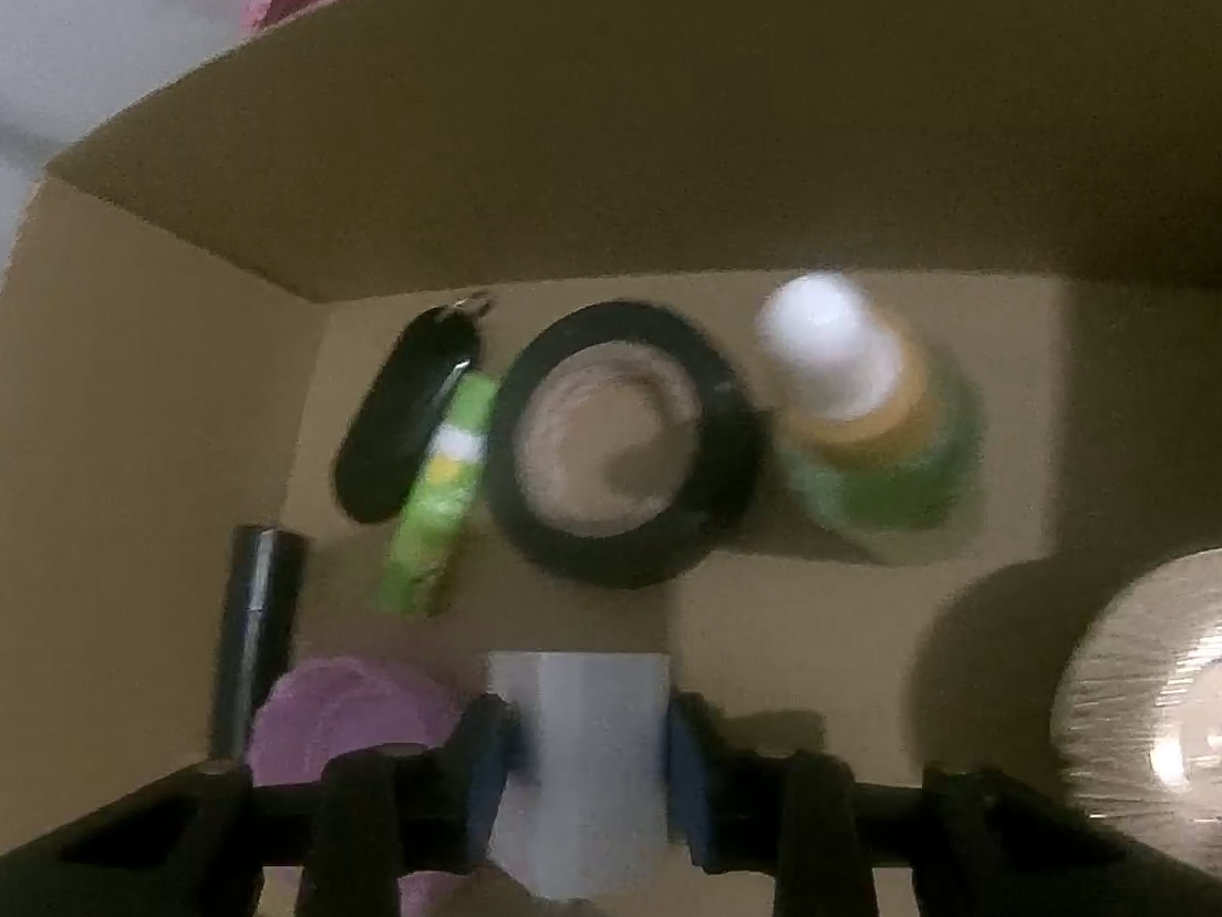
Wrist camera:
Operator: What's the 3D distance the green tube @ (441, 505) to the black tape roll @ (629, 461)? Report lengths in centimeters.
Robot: It comes to 5.6 centimeters.
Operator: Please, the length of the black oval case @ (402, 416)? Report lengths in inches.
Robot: Approximately 2.8 inches.
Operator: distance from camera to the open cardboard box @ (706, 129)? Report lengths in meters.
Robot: Somewhere near 0.144 meters.
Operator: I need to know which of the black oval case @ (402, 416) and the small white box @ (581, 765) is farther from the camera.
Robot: The black oval case, I'd say.
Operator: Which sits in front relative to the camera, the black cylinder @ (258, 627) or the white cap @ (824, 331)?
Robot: Going with the white cap.
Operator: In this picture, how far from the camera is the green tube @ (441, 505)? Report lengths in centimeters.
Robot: Roughly 22.0 centimeters.
